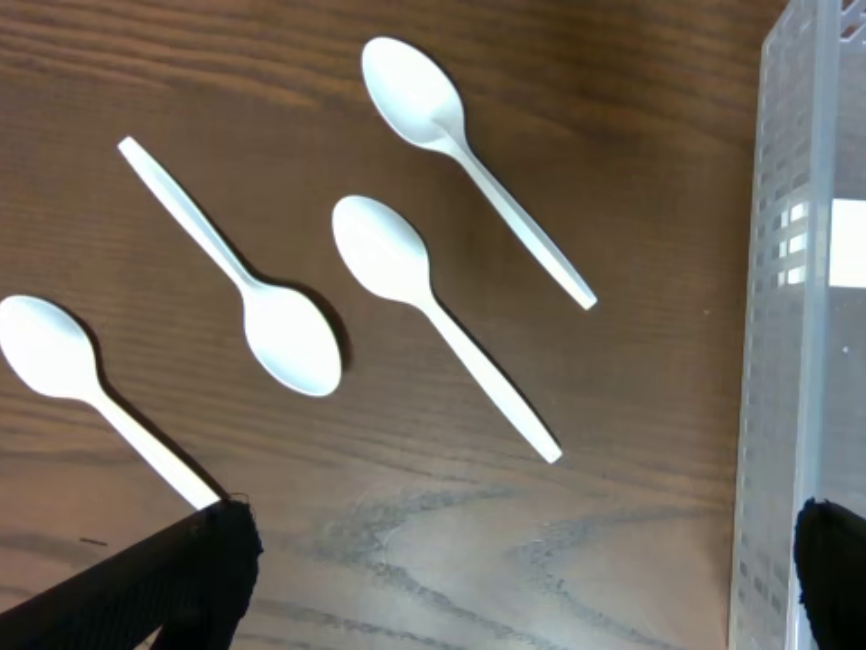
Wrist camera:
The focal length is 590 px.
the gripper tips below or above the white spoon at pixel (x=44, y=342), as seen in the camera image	Below
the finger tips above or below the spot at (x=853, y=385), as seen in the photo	Below
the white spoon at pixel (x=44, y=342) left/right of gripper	Left
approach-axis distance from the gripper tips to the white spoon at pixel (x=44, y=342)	18.4 cm
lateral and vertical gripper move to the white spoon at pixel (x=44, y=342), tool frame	Left by 23.7 cm; down by 6.2 cm
